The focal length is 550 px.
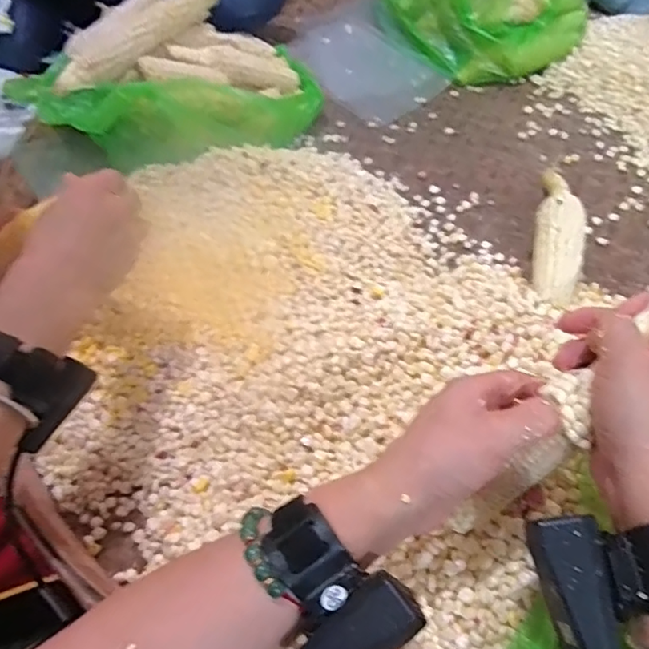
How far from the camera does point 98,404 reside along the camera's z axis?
0.501m

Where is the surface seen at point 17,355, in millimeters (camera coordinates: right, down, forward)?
(-177, 20, 336)

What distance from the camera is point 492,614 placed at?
32.9 cm

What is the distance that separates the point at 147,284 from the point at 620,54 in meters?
0.720

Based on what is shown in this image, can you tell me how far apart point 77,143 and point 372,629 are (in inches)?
28.80

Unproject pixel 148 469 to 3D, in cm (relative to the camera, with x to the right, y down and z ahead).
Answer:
(-14.5, 12.3, 45.7)

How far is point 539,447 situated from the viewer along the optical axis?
307mm

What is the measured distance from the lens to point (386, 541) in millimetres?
285

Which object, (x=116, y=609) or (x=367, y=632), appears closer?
(x=367, y=632)

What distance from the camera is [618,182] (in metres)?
0.639

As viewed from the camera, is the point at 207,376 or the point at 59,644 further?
the point at 207,376

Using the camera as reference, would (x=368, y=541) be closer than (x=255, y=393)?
Yes

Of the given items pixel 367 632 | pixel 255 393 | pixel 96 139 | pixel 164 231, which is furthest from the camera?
pixel 96 139

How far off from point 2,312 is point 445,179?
503 mm

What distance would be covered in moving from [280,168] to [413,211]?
0.164 m

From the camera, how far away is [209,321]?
0.545 m

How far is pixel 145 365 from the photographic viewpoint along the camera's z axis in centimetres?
52.1

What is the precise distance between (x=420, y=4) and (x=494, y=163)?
357 mm

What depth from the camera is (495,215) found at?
0.625m

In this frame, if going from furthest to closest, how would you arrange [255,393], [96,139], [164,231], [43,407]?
[96,139] > [164,231] > [255,393] > [43,407]

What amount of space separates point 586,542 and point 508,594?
105 mm

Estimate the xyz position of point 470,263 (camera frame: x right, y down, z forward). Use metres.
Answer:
(0.154, -0.062, 0.572)

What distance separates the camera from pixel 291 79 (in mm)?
823
